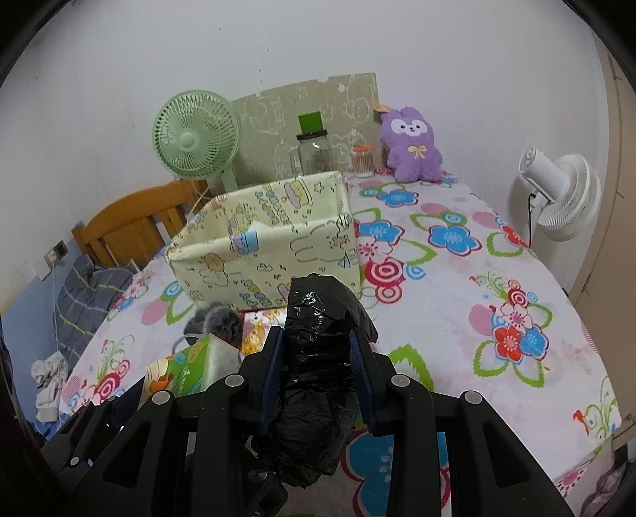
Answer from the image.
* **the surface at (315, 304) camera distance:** 4.4 inches
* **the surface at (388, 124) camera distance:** 19.4 inches
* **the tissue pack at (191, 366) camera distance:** 4.4 inches
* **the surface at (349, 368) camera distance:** 4.3 inches
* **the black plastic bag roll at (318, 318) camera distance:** 4.3 inches
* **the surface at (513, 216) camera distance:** 25.3 inches
